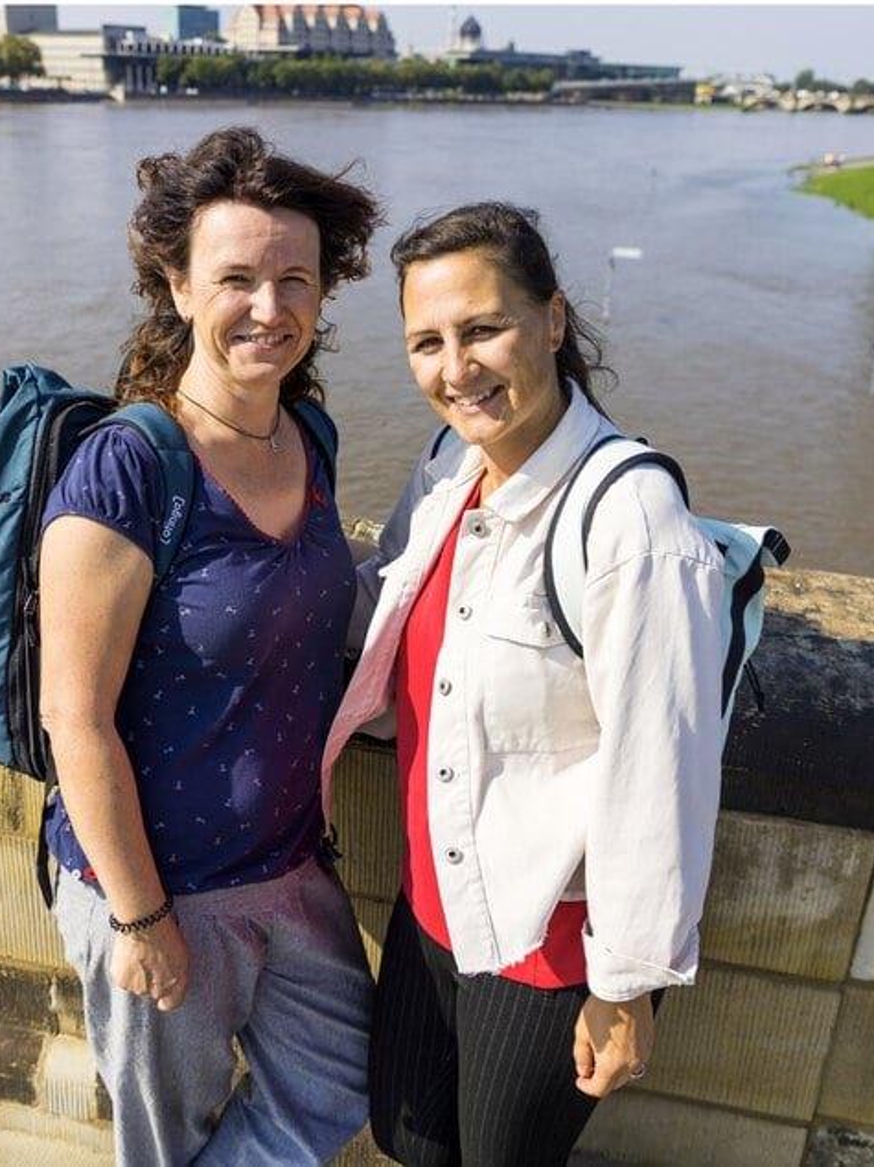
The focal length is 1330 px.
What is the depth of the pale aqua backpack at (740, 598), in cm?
147.9
